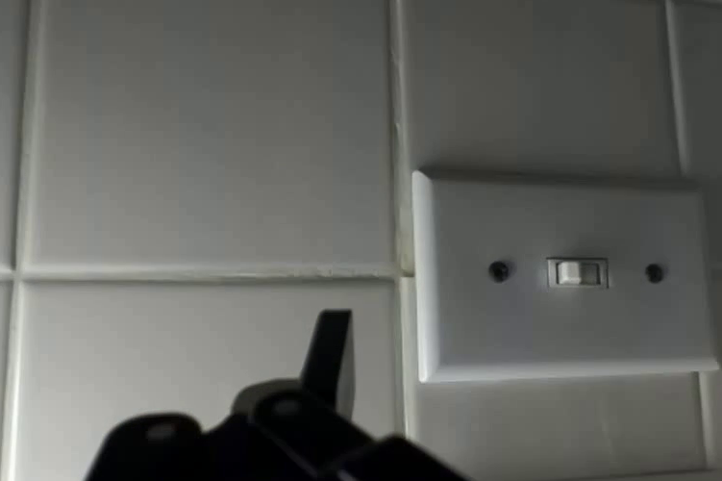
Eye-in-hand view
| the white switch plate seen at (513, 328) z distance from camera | 23 cm |
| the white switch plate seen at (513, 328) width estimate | 7 cm |
